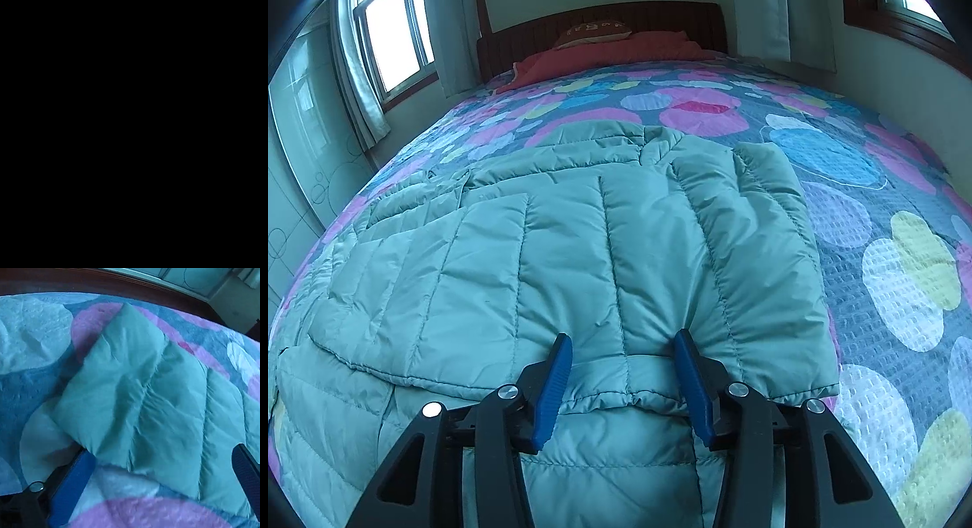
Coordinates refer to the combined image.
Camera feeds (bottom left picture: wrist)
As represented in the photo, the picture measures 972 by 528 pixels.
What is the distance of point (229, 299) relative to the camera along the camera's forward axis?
72.91 inches

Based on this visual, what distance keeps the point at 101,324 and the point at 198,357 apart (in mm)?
111

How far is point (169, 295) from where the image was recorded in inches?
70.82

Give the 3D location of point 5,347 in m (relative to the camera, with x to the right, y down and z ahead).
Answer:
(-0.091, -0.035, 0.117)

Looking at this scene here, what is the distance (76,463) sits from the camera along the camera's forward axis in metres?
0.091

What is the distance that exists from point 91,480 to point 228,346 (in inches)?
10.48

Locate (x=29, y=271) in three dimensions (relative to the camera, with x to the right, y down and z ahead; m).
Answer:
(-0.791, -0.910, 1.085)

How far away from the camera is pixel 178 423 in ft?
0.428

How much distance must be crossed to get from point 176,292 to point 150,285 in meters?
0.338

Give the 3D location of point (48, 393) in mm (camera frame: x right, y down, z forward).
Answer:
(-51, -2, 116)

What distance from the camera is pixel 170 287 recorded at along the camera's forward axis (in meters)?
1.750

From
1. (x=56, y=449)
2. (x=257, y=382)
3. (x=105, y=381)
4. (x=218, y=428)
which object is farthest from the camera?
(x=257, y=382)

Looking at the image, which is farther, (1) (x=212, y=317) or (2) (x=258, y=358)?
(1) (x=212, y=317)

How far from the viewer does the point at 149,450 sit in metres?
0.114

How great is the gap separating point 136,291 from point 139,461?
67.26 inches

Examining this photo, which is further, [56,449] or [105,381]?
[105,381]

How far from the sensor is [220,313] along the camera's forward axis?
6.522 feet

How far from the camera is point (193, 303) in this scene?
1.958m

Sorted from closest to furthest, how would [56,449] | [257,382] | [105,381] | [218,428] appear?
[56,449] < [105,381] < [218,428] < [257,382]

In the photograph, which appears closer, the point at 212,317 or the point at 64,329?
the point at 64,329

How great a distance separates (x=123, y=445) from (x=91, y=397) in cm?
3.3

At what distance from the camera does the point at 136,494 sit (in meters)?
0.105

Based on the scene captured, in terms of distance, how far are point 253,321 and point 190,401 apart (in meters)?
2.116
